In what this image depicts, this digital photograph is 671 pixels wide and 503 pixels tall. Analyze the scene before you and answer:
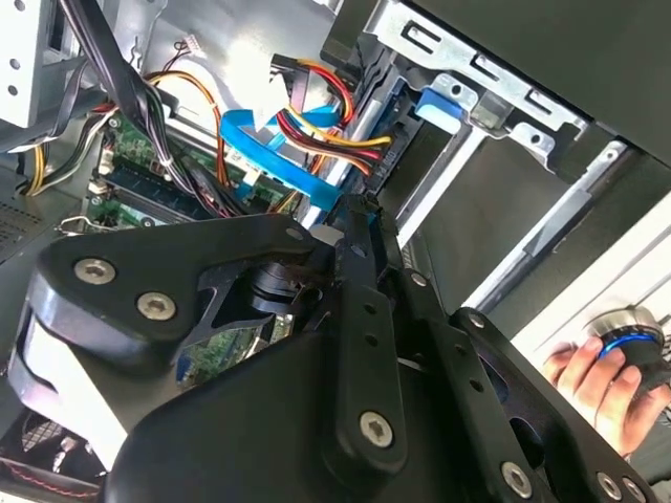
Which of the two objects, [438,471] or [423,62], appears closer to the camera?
[438,471]

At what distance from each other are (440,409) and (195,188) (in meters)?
0.23

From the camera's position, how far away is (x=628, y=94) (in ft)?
0.42

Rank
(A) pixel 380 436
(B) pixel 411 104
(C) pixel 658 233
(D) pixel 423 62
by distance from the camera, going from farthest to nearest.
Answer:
(C) pixel 658 233, (B) pixel 411 104, (D) pixel 423 62, (A) pixel 380 436

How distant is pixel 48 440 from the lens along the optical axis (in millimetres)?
321

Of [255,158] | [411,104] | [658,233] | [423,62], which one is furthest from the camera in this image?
[658,233]

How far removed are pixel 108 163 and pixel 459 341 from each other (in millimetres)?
298

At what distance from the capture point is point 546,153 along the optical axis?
15.5cm

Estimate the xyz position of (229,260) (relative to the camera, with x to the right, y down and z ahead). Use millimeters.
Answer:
(-23, 2, 91)

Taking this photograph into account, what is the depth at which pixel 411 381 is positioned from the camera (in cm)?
8.7

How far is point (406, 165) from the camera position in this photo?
16.7 centimetres

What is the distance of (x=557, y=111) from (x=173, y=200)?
26.2 centimetres

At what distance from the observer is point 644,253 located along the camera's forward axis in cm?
35.9

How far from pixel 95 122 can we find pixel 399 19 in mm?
257

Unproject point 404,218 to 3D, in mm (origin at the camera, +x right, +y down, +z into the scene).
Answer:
(30, -13, 180)

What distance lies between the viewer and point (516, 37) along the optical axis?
0.399 feet

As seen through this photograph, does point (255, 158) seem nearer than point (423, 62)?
No

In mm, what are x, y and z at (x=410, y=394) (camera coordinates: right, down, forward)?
(15, 29, 83)

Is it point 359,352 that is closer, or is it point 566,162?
point 359,352

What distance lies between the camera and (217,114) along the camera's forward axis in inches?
11.29

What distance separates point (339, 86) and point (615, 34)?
113 mm

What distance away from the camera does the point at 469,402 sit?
0.254 ft

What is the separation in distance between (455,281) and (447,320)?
0.14 meters
